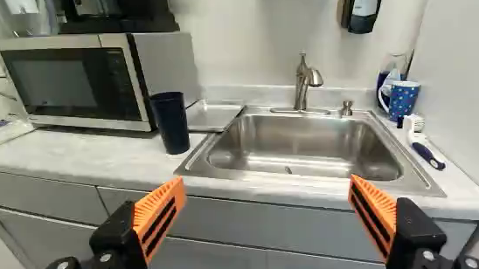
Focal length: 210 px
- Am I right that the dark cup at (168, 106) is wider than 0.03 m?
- Yes
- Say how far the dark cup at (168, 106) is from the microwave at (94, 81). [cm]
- 28.1 cm
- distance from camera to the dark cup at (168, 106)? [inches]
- 21.3 in
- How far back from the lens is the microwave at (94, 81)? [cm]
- 61.4 cm
